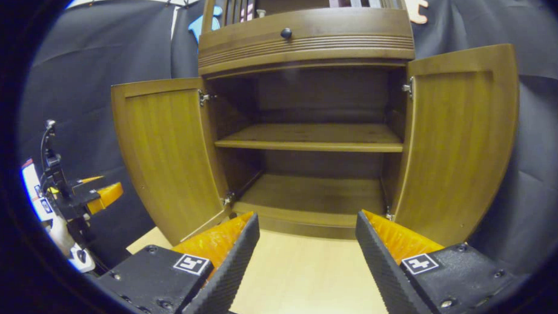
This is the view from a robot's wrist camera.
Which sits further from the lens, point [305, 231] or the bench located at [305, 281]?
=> Point [305, 231].
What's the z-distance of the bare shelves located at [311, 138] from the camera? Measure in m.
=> Approx. 0.53 meters.
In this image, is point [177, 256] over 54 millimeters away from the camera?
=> Yep.
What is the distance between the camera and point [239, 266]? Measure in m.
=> Approx. 0.10 meters.
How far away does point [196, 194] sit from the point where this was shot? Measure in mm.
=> Approx. 539 millimeters.
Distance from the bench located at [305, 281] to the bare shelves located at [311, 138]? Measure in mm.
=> Approx. 466 millimeters.
